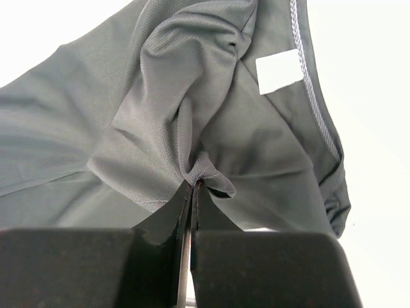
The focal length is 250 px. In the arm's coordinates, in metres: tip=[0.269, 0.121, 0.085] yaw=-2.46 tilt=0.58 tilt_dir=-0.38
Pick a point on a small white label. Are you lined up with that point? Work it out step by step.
Small white label: at (279, 70)
Going straight down, the gripper lands at: (207, 169)
Error right in the picture: about 0.038 m
Error up in the picture: about 0.062 m
Picture right, in the arm's axes = (cos(yaw), sin(yaw)) = (cos(-2.46), sin(-2.46)) = (-0.777, -0.630)
Picture up, in the arm's axes = (-sin(yaw), cos(yaw)) = (0.630, -0.777)
Move = error right * picture right + error up * picture up = 0.038 * (-0.777, -0.630) + 0.062 * (0.630, -0.777) = (0.010, -0.072) m
New position = tip + move = (0.269, 0.121) + (0.010, -0.072) = (0.279, 0.049) m
Length of the move = sqrt(0.010^2 + (-0.072)^2) = 0.073 m
Lined up (within 0.02 m)? 0.073 >= 0.02, so no
